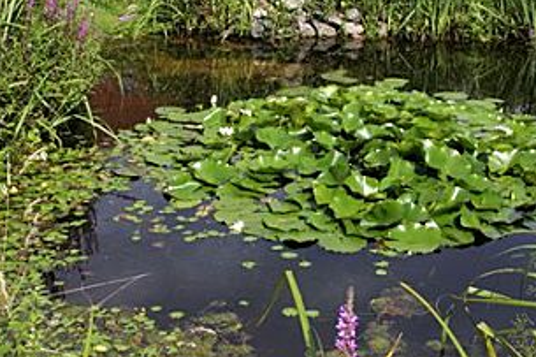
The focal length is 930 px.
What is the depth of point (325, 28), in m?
9.547
